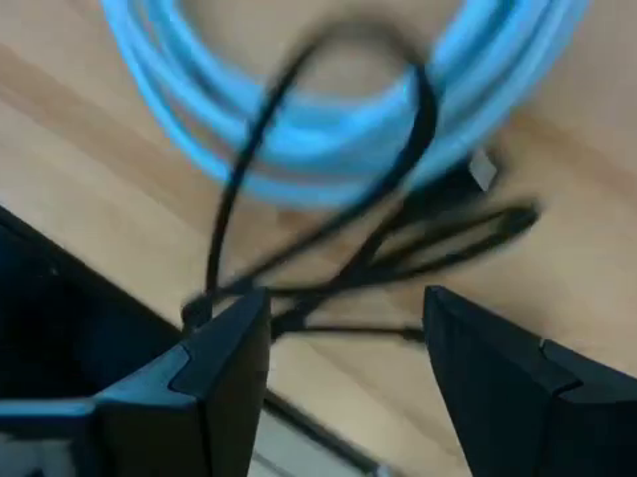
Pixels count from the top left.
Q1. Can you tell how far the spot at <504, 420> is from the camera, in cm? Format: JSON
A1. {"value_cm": 7.1}

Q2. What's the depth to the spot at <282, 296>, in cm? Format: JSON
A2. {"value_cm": 18.9}

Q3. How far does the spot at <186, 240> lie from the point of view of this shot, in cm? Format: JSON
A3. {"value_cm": 20.0}

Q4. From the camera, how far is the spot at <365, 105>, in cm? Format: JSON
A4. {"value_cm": 13.8}

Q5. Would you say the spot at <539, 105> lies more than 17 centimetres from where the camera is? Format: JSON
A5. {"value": false}

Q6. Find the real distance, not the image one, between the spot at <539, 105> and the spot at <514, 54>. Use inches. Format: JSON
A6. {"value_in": 0.7}

